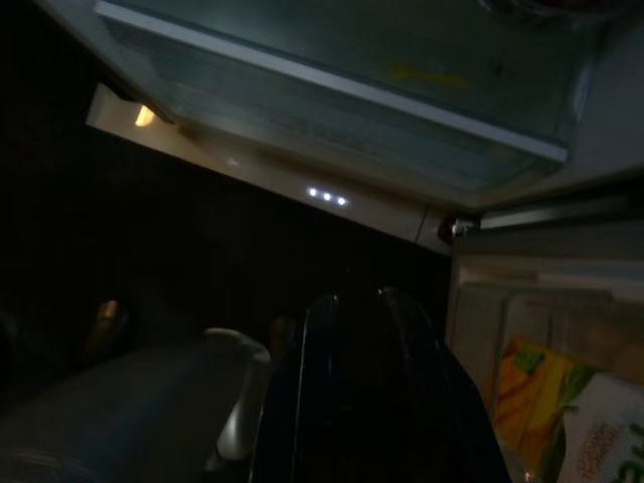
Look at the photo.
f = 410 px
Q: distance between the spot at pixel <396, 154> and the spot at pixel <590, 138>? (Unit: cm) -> 23.0 cm
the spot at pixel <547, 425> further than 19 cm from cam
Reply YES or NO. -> YES
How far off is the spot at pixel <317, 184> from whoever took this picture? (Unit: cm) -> 73.2 cm
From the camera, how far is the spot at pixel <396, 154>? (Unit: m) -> 0.545 m
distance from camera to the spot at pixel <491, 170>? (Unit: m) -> 0.487 m
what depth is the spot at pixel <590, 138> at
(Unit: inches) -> 14.3 in
